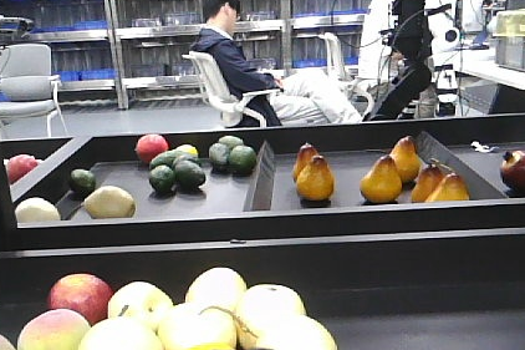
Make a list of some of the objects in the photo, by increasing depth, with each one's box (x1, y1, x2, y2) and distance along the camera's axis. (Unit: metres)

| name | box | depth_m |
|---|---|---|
| red apple | [47, 273, 113, 325] | 0.726 |
| yellow orange pear | [425, 173, 470, 202] | 0.990 |
| yellow orange pear | [411, 163, 444, 203] | 1.045 |
| yellow orange pear | [360, 154, 402, 203] | 1.138 |
| yellow orange pear | [296, 154, 335, 202] | 1.165 |
| yellow orange pear | [389, 136, 423, 183] | 1.228 |
| yellow orange pear | [292, 143, 320, 182] | 1.238 |
| red apple | [6, 154, 40, 184] | 1.375 |
| red apple | [136, 133, 169, 164] | 1.513 |

